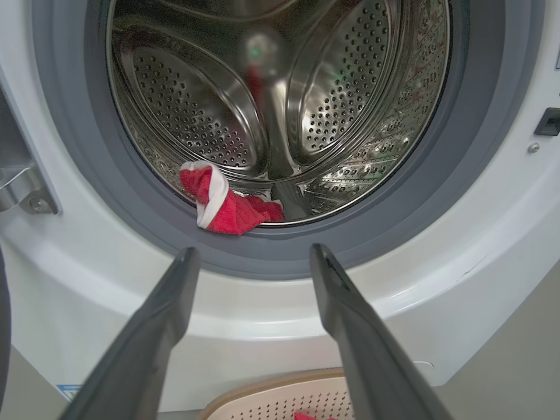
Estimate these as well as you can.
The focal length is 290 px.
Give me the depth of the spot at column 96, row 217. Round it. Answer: 0.20 m.
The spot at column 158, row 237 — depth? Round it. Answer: 0.23 m.
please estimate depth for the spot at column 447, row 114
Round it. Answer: 0.25 m.
